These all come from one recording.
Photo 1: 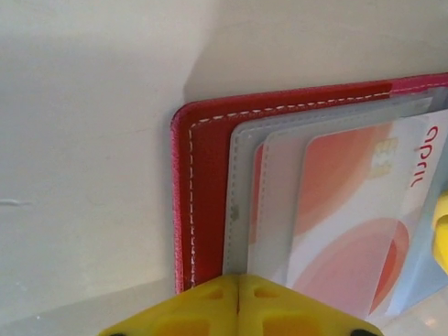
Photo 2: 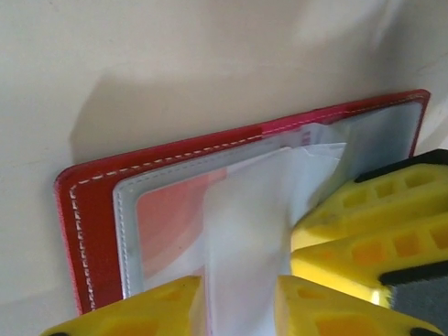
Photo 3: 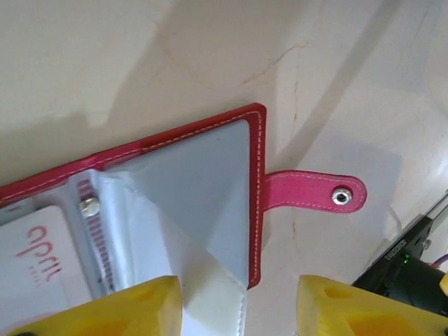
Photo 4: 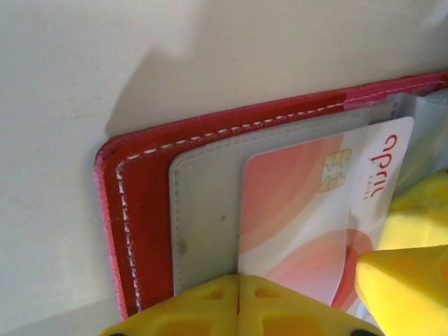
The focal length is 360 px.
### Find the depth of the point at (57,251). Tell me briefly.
66 mm, roughly.

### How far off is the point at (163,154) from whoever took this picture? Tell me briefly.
Roughly 63 mm from the viewpoint.

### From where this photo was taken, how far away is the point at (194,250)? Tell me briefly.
About 79 mm from the camera.

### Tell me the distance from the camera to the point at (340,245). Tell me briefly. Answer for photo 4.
Close to 112 mm.

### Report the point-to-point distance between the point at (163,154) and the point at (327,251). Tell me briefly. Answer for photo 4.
I'd say 68 mm.

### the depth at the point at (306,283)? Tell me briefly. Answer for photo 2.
Roughly 84 mm.

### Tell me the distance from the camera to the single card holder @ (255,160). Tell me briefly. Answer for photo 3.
The depth is 158 mm.

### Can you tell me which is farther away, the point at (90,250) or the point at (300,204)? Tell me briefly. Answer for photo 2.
The point at (300,204), by depth.

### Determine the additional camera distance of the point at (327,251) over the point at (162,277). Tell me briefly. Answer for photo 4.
The gap is 32 mm.

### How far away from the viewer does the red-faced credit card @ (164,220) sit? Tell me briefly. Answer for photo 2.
Estimated at 99 mm.

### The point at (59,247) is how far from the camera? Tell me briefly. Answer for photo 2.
Its depth is about 91 mm.

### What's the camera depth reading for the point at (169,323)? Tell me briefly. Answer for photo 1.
Roughly 72 mm.

